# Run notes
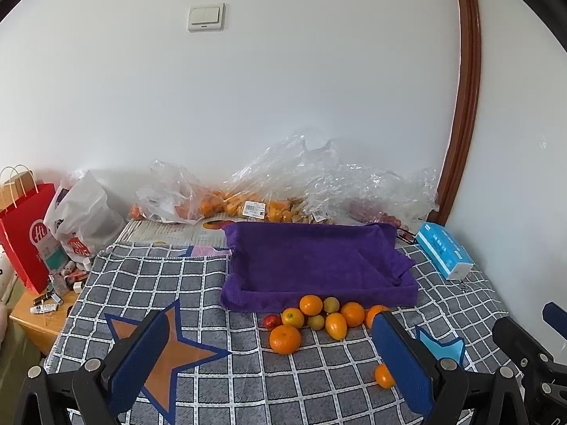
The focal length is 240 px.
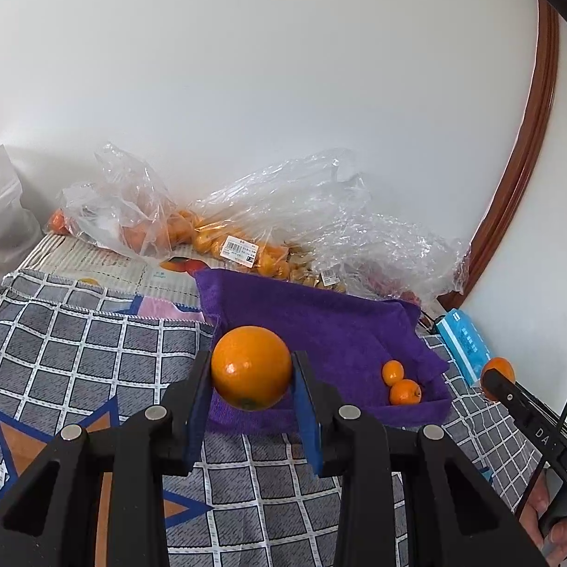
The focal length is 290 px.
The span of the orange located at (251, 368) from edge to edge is 1.2 inches.
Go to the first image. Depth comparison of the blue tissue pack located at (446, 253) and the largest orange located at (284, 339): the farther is the blue tissue pack.
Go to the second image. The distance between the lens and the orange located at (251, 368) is 3.9 inches.
